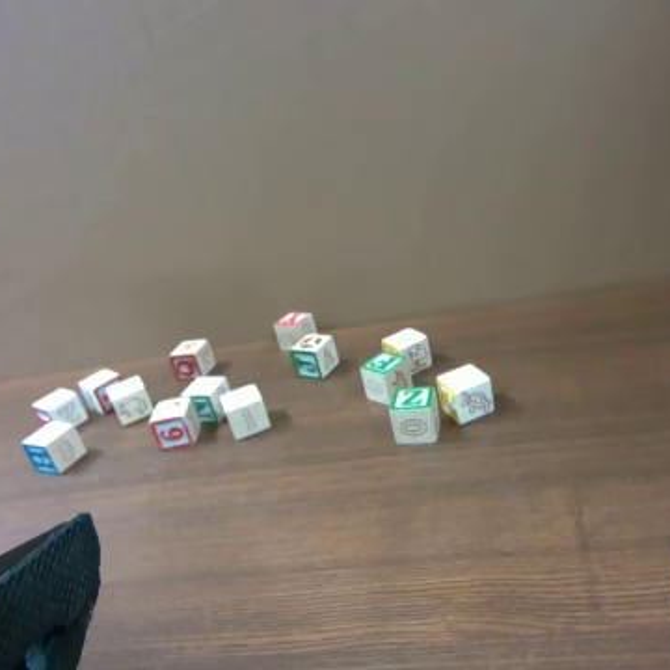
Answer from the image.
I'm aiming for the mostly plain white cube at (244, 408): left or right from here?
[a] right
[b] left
b
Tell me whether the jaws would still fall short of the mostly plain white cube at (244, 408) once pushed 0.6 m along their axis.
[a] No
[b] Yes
a
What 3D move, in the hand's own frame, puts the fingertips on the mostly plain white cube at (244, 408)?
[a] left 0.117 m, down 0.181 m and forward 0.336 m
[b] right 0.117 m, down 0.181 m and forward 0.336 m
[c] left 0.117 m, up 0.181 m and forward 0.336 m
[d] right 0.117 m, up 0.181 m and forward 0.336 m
a
